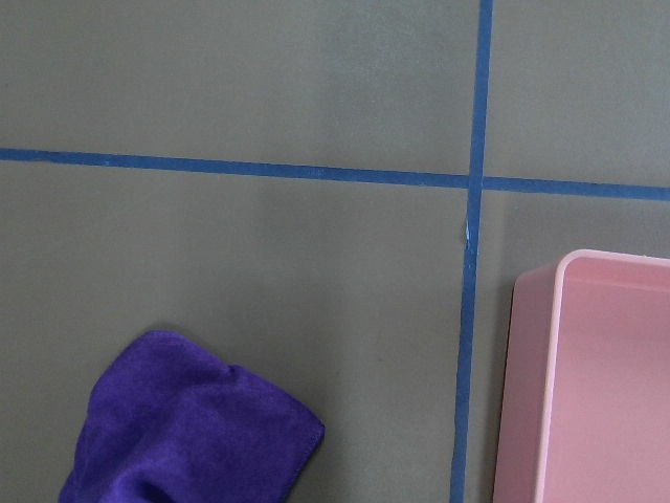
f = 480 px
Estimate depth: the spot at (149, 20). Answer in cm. About 39.4 centimeters.
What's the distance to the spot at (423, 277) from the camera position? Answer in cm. About 36.7 centimeters.
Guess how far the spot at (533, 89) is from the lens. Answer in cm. About 37.3 centimeters.
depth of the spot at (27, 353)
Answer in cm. About 38.2 centimeters.
